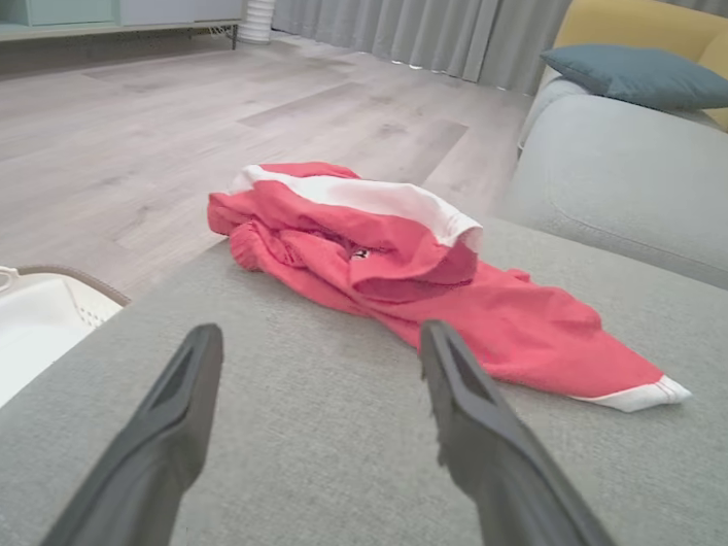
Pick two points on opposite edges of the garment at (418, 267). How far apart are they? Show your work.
Actual size ~ 33.7 cm
Endpoints: (233, 183), (686, 389)
Size in the image = sqrt((686 - 233)**2 + (389 - 183)**2) = 498 px
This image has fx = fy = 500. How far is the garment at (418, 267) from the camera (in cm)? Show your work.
Depth = focal length * actual size / size in the image = 500 * 33.7 / 498 = 33.8 cm
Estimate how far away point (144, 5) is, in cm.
217.2
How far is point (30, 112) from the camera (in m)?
1.565
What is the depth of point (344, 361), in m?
0.287
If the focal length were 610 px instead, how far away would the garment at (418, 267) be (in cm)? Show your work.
Depth = focal length * actual size / size in the image = 610 * 33.7 / 498 = 41.3 cm
